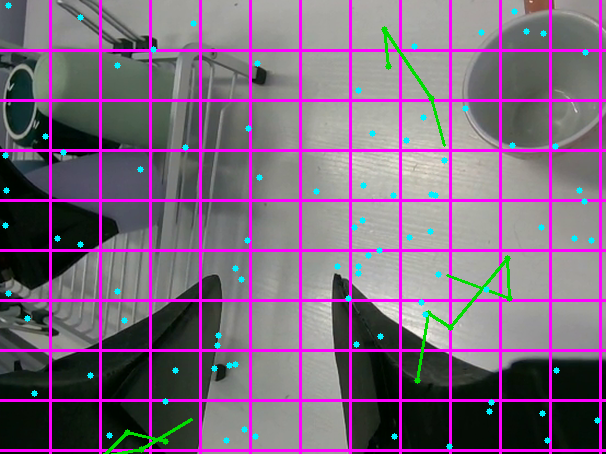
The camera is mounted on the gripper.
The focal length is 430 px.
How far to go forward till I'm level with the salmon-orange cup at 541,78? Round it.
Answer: roughly 16 cm
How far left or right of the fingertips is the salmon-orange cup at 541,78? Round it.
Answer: right by 16 cm
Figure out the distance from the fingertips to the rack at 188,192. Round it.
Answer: roughly 33 cm
